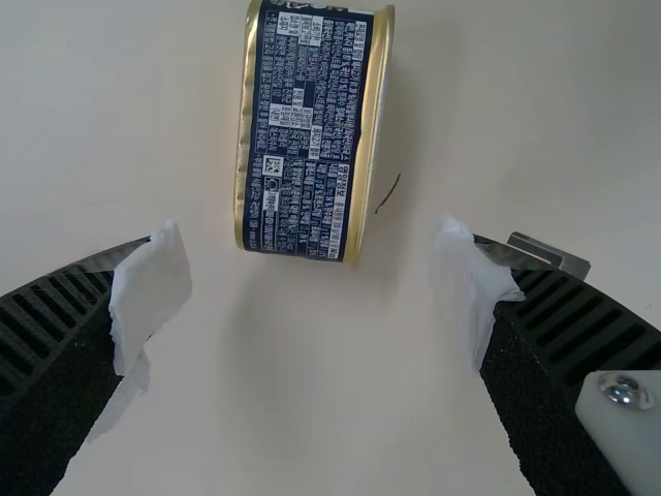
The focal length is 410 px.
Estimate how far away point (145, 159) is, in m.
0.194
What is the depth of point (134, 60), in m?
0.183
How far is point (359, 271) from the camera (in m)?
0.214
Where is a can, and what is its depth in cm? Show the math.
Pixel: (315, 59)
Edge pixels: (238, 124), (377, 134)
Size in the image = sqrt((377 - 238)^2 + (134 - 124)^2) = 139 px
Actual size ≈ 5.0 cm
Depth = focal length * actual size / size in the image = 410 * 5.0 / 139 = 14.7 cm
